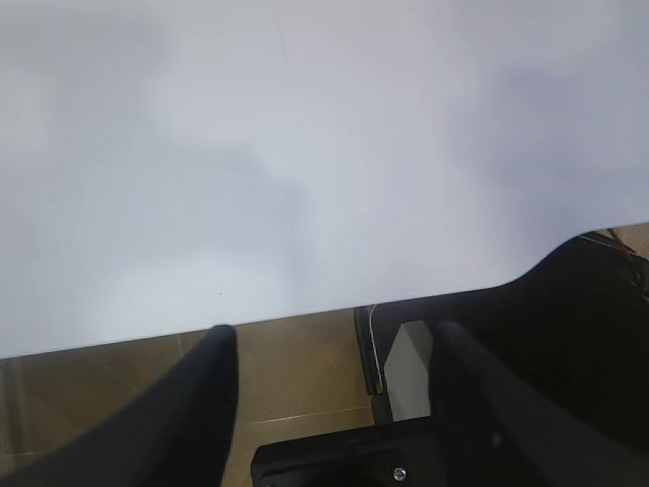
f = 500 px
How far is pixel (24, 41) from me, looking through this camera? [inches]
Approximately 11.8 inches.
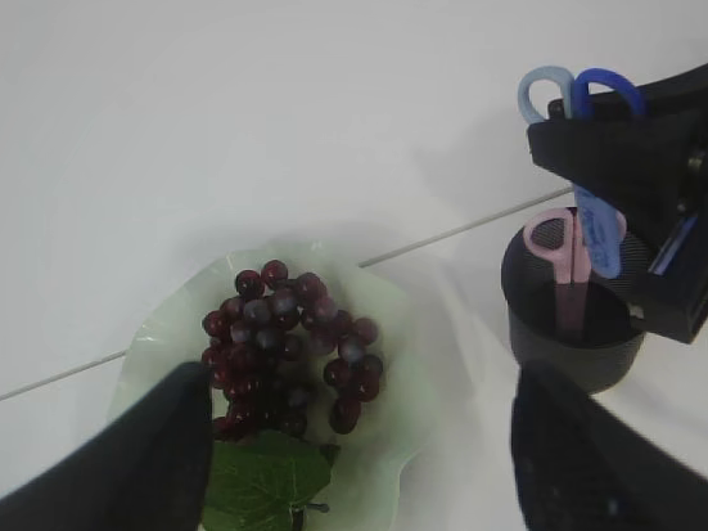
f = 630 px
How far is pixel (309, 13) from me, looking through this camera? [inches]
Approximately 24.8 inches.
